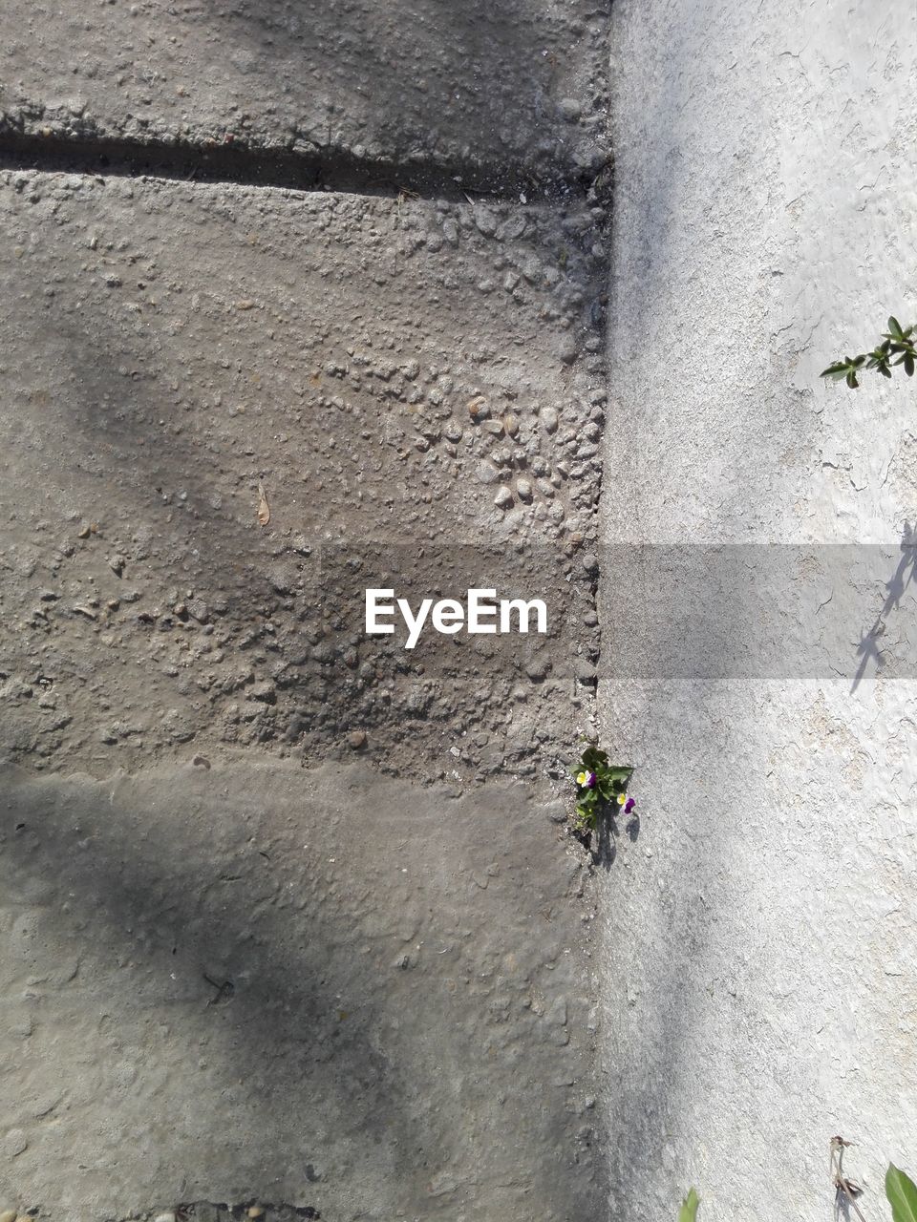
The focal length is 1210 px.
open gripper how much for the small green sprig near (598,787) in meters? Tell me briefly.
The small green sprig near (598,787): about 0.06 m.

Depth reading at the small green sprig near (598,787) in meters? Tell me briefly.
Estimated at 1.23 m.

